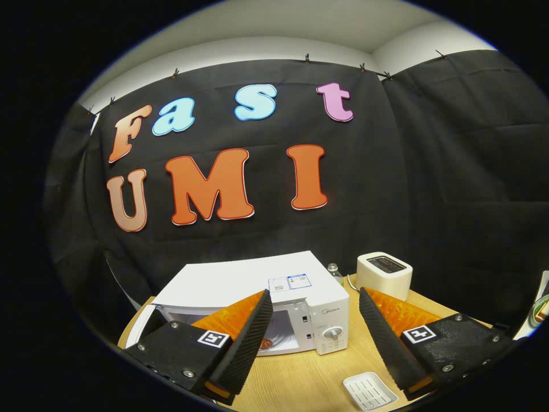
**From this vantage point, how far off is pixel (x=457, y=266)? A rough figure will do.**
0.50 meters

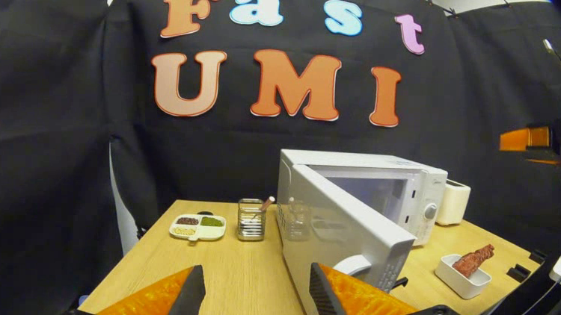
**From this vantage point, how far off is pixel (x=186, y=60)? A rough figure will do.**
0.86 meters

